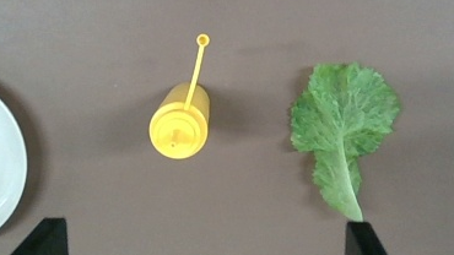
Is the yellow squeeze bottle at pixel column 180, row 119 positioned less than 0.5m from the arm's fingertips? yes
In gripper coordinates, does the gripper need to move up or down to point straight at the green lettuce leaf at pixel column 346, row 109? down
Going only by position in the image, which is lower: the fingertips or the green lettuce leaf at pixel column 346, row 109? the fingertips
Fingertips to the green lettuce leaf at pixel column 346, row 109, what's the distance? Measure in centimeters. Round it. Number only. 38
